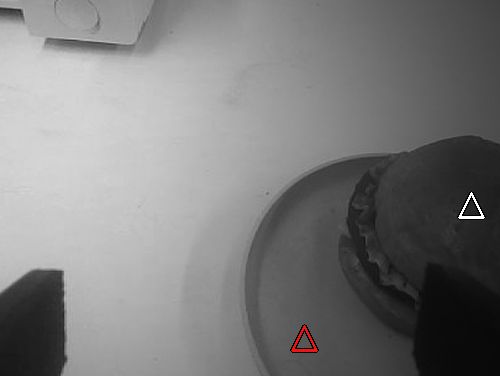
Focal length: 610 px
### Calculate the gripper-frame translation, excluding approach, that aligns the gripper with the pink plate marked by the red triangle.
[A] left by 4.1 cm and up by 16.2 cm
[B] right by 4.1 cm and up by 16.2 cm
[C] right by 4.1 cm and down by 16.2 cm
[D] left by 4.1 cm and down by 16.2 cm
C

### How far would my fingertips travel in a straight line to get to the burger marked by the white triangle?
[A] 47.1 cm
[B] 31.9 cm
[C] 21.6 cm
C

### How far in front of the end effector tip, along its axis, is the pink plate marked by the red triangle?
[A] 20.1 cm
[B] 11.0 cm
A

